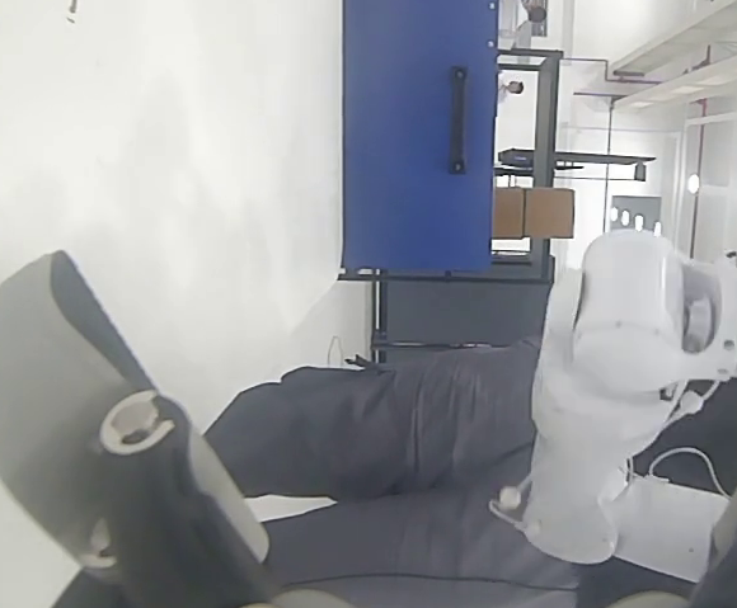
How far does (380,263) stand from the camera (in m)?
0.798

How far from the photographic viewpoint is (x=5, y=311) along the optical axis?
10.6cm

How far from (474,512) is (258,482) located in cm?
36.7

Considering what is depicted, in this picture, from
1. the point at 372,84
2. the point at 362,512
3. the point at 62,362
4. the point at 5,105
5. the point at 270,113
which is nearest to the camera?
the point at 62,362

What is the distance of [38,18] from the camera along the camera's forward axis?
0.693 ft

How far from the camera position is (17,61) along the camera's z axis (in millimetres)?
204

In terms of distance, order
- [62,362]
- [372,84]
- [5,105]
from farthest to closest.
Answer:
[372,84] → [5,105] → [62,362]

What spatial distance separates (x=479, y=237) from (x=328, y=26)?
331 mm

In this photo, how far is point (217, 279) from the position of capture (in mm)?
380

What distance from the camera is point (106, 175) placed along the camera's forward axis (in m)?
0.259

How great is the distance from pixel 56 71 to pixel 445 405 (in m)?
0.858

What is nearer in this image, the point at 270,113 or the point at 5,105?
the point at 5,105

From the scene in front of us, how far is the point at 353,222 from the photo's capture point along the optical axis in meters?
0.776

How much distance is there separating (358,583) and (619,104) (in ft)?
21.738

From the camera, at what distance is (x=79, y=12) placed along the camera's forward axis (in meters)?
0.232

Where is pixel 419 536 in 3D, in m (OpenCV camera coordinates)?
(0.079, 0.351, 0.946)

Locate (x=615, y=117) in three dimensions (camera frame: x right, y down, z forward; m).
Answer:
(2.756, -2.105, 6.397)

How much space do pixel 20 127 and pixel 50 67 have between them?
27mm

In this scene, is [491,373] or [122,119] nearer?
[122,119]

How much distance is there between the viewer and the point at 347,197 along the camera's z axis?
768 mm

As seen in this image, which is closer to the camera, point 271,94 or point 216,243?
point 216,243

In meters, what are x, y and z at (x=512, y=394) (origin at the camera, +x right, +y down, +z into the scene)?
(0.236, 0.149, 0.993)

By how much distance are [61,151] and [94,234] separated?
3.5 cm
